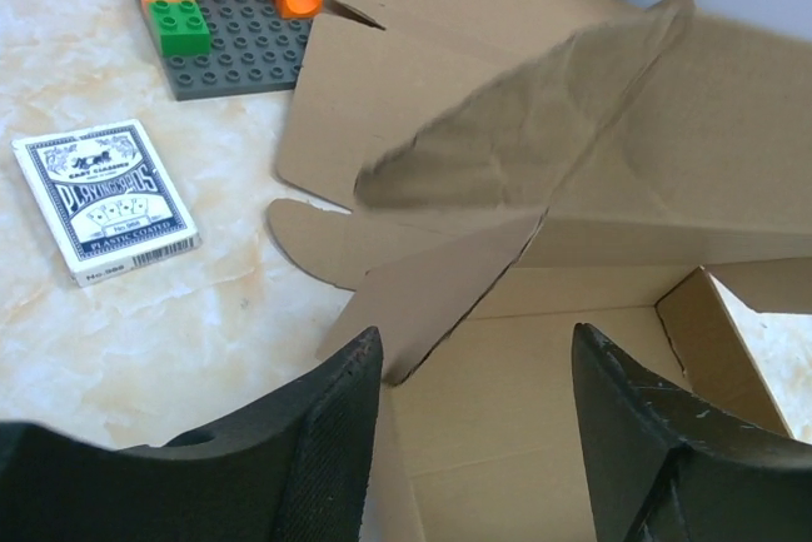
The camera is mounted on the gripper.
Which way, left or right, should you tell someone standing behind the camera and facing the same way to turn so the grey card pack at (101, 185) is straight ahead?
left
To line up the gripper with the grey card pack at (101, 185), which way, left or right, should the grey card pack at (101, 185) be moved in the camera's view?
right
